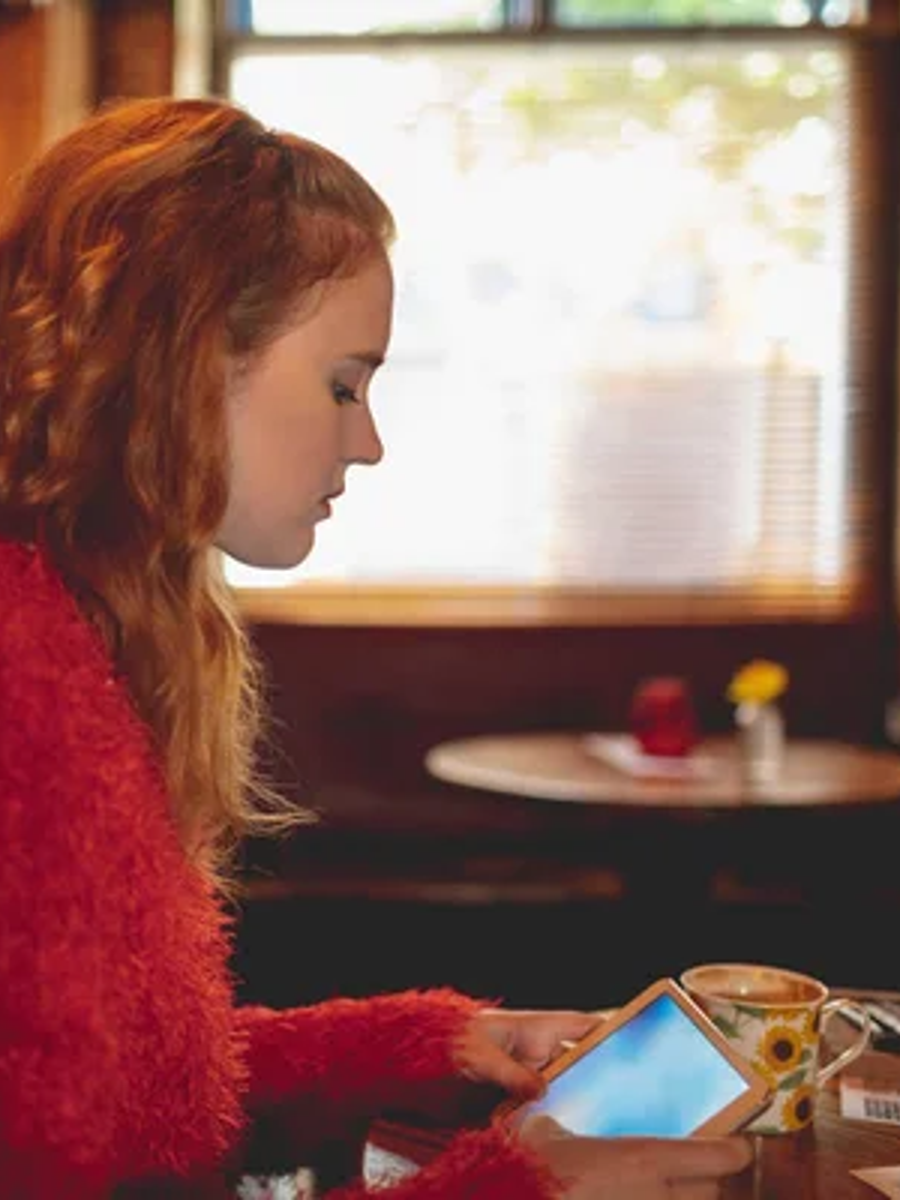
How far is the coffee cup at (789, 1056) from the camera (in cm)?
110.0
